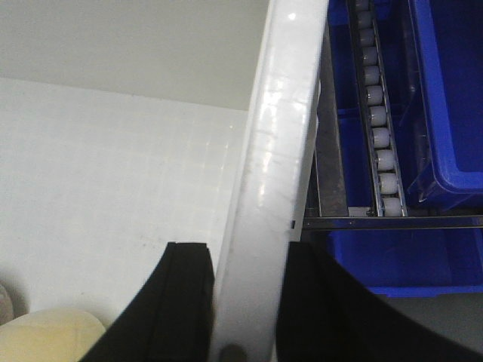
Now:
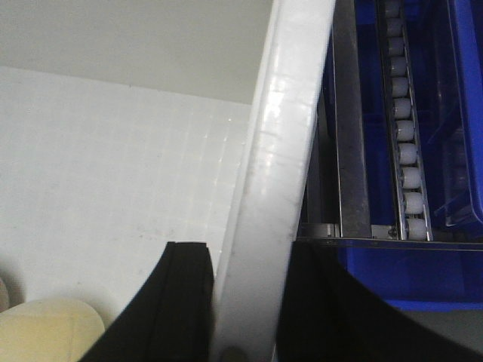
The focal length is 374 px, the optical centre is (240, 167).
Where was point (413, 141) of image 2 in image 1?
[386, 125]
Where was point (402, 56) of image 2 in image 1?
[373, 46]
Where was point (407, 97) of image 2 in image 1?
[379, 84]
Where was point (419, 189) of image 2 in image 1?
[393, 170]
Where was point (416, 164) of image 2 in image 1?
[389, 147]
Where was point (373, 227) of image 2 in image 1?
[351, 208]
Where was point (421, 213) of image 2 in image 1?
[396, 192]
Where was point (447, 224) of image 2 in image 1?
[419, 200]
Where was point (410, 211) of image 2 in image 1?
[385, 191]
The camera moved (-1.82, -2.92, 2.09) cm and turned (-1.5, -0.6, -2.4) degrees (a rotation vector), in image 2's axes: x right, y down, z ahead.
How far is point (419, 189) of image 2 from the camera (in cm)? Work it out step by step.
In image 1: (393, 170)
Lens distortion: small
With the camera's turn undone = (393, 170) rotated by (1.5, 0.6, 2.4) degrees = (398, 167)
Shift in y = 167 − 189 = -22 px
Pixels from centre = 167 − 167 = 0 px
Depth = (focal length × move down − pixels from centre × move ahead) ÷ shift = (374 × (-2.92) − 0 × 2.09) ÷ (-22) = (-1092.08 − 0) ÷ (-22) = -1092.08 ÷ (-22) = 49.6 cm
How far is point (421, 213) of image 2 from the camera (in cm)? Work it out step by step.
In image 1: (396, 192)
Lens distortion: small
With the camera's turn undone = (396, 192) rotated by (1.5, 0.6, 2.4) degrees = (399, 189)
Shift in y = 189 − 213 = -24 px
Pixels from centre = 189 − 167 = 22 px
Depth = (focal length × move down − pixels from centre × move ahead) ÷ shift = (374 × (-2.92) − 22 × 2.09) ÷ (-24) = (-1092.08 − 45.98) ÷ (-24) = -1138.06 ÷ (-24) = 47.4 cm
